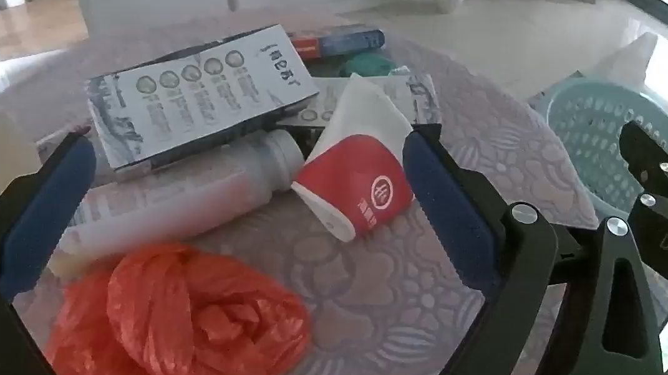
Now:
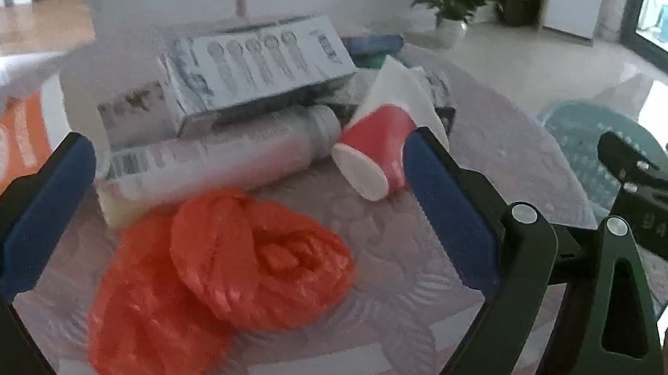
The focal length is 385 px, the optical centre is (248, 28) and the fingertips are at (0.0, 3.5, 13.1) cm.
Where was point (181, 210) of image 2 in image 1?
[117, 270]
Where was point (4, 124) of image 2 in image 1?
out of view
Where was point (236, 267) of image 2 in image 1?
[171, 336]
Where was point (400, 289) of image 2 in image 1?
[367, 345]
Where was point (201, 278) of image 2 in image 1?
[135, 346]
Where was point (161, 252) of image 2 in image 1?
[100, 313]
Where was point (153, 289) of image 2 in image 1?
[91, 353]
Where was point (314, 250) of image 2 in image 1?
[261, 313]
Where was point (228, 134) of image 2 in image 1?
[170, 177]
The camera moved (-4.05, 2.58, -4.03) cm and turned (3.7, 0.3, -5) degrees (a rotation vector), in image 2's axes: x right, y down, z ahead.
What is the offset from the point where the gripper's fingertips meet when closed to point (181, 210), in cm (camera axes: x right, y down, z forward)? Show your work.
Same point in image 1: (117, 270)
Lens distortion: too large to triangulate
Depth ≈ 18.6 cm
Right of the camera ≈ -3.5 cm
Down from the camera ≈ 9.7 cm
Offset = (right, down, depth) − fingertips = (-3.5, 9.7, 18.6) − (0.0, 3.5, 13.1) = (-3.5, 6.2, 5.5) cm
Would closing now pinch that exact spot? no
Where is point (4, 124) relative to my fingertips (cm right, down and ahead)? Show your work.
Same point in image 1: out of view, so can't triangulate
Depth ≈ 19.8 cm
Right of the camera ≈ -15.1 cm
Down from the camera ≈ 5.9 cm
Offset = (right, down, depth) − fingertips = (-15.1, 5.9, 19.8) − (0.0, 3.5, 13.1) = (-15.1, 2.4, 6.7) cm
Would closing now pinch that exact spot? no
